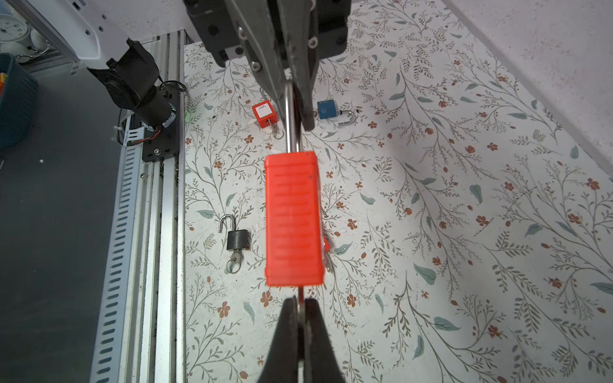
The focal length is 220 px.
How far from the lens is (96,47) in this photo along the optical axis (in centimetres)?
31.7

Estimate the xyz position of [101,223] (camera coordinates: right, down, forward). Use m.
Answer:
(-0.368, 0.054, 0.388)

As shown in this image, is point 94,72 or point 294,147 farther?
point 94,72

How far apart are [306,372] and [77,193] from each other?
56.7cm

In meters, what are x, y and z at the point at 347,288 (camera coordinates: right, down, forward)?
(0.060, 0.132, 0.326)

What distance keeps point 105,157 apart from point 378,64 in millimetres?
624

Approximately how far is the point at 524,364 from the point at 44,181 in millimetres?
841

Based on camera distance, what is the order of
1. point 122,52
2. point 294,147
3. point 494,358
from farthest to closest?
1. point 122,52
2. point 494,358
3. point 294,147

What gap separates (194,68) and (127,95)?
0.217 m

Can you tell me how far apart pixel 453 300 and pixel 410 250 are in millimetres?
78

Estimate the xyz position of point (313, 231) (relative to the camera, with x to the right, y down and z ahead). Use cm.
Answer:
(0.3, 1.4, 8.2)

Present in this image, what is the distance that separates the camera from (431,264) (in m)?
0.332

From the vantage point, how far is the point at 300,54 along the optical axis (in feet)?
0.340

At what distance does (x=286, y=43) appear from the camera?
4.09 inches

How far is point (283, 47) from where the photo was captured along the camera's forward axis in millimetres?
108

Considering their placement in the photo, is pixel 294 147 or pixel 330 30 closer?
pixel 294 147

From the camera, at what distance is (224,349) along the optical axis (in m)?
0.305

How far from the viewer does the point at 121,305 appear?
13.06 inches

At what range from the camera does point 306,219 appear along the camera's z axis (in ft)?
0.268

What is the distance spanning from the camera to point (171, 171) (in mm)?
425

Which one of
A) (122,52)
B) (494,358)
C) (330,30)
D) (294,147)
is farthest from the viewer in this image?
(122,52)

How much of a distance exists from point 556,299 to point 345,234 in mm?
287

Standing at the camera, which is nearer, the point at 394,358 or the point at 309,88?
the point at 309,88
